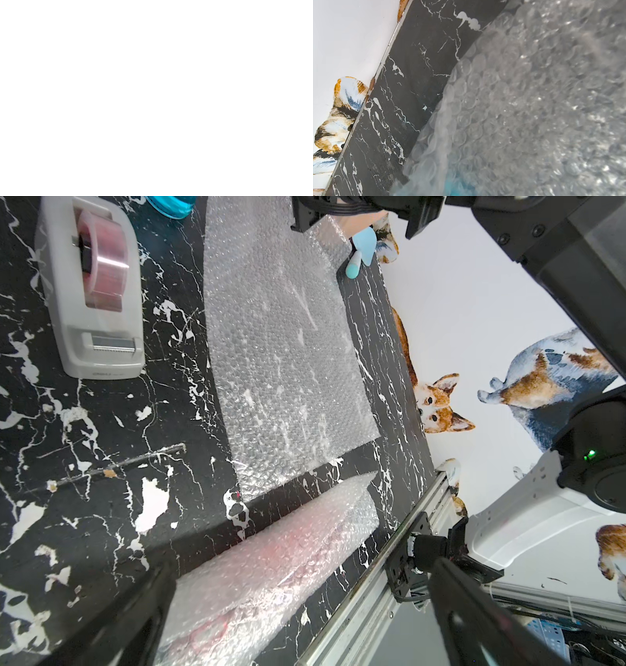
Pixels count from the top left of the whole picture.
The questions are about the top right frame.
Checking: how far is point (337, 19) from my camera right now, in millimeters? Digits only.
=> 187
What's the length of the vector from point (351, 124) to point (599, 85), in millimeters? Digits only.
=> 377
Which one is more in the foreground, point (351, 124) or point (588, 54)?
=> point (588, 54)
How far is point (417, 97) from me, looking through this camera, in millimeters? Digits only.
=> 203
